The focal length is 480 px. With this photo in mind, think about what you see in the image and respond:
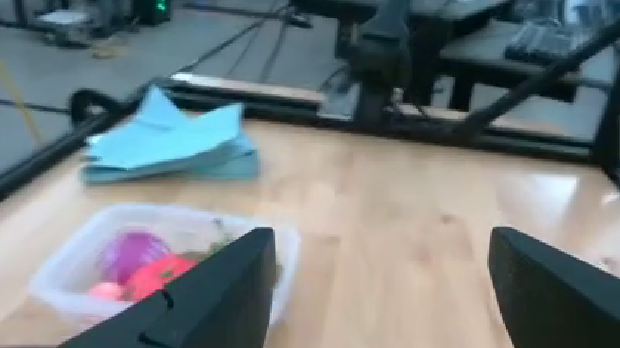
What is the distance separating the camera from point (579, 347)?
71 millimetres

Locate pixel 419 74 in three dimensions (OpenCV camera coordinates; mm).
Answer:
(247, -223, 1051)

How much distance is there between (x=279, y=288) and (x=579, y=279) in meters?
0.299

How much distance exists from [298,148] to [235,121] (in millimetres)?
99

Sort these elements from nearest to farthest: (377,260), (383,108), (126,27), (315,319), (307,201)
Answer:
(315,319) < (377,260) < (307,201) < (383,108) < (126,27)

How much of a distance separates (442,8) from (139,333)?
1.126 meters

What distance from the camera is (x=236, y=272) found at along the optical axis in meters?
0.082

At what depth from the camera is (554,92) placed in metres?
0.975

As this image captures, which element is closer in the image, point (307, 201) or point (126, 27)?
point (307, 201)

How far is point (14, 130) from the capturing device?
102.28 inches

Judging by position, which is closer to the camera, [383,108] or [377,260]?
[377,260]

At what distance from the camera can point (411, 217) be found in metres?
0.539

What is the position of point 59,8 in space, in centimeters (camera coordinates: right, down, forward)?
(-211.4, -141.1, 416.4)

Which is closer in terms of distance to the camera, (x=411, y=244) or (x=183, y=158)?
(x=411, y=244)

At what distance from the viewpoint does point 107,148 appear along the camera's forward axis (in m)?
0.618

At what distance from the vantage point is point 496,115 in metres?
0.710

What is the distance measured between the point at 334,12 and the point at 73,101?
0.674 meters

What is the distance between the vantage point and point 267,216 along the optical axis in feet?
1.718

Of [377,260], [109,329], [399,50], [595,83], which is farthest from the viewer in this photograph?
[595,83]

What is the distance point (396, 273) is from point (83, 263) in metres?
0.266

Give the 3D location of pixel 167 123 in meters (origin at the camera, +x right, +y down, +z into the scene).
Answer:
(-0.203, -0.073, 0.702)

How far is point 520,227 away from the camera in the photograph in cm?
53.5
